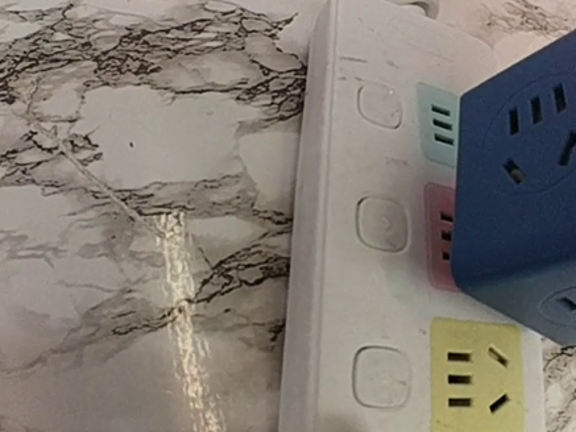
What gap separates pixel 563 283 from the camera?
0.075m

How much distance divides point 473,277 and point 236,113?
0.103 m

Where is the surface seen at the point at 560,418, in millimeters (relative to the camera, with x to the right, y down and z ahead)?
(110, 83, 144)

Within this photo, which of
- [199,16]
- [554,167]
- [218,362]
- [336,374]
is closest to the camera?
[554,167]

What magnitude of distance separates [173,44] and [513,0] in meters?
0.250

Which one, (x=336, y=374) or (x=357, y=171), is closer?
(x=336, y=374)

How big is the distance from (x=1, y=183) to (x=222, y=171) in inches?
2.91

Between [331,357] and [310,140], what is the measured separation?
2.68 inches

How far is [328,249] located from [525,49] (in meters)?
0.223

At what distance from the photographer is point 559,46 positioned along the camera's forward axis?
0.080 meters

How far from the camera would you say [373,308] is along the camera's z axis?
0.109 m

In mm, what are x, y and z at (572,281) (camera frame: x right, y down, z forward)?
(55, 12, 73)

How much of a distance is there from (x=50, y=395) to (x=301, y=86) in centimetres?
14.0

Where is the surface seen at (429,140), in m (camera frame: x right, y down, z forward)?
(0.045, -0.025, 0.137)

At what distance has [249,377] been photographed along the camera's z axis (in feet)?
0.402

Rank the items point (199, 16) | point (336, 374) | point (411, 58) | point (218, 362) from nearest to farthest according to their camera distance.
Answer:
1. point (336, 374)
2. point (218, 362)
3. point (411, 58)
4. point (199, 16)

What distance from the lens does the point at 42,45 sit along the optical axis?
14.7cm

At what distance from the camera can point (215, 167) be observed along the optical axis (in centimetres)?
14.6

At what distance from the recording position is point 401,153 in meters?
0.132

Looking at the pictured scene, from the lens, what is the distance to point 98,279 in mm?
121

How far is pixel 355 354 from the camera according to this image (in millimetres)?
103

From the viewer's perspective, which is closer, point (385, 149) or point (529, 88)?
point (529, 88)

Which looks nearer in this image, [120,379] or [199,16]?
[120,379]
